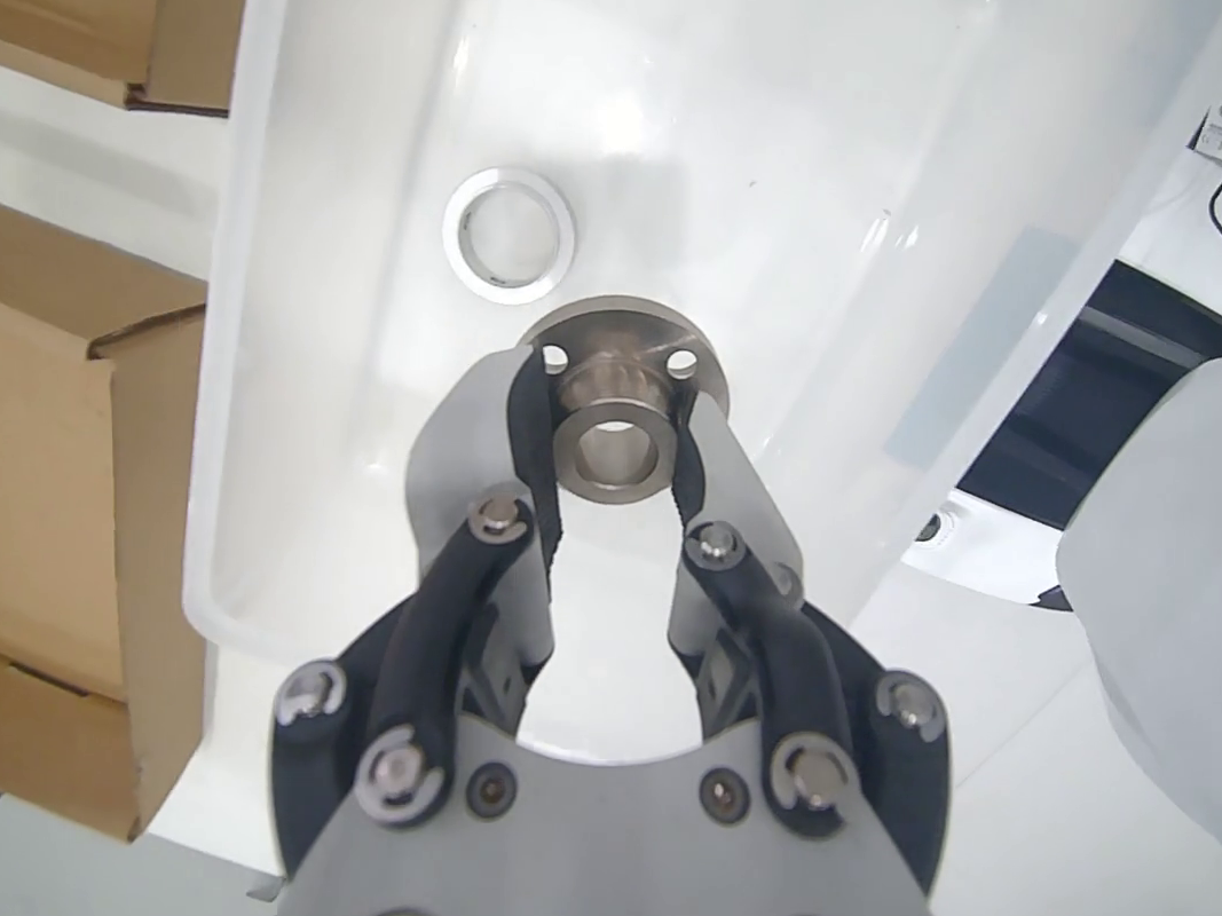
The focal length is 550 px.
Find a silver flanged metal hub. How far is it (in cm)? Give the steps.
Position in the image: (622, 362)
Edge pixels: (606, 296), (658, 490)
Span in pixels = sqrt((658 - 606)^2 + (490 - 296)^2) = 201 px
Actual span: about 4.8 cm
Distance from the camera = focal length * actual span / span in pixels = 550 * 4.8 / 201 = 13.1 cm
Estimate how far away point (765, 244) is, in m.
0.21
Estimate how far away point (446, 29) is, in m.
0.19
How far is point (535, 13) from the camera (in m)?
0.19
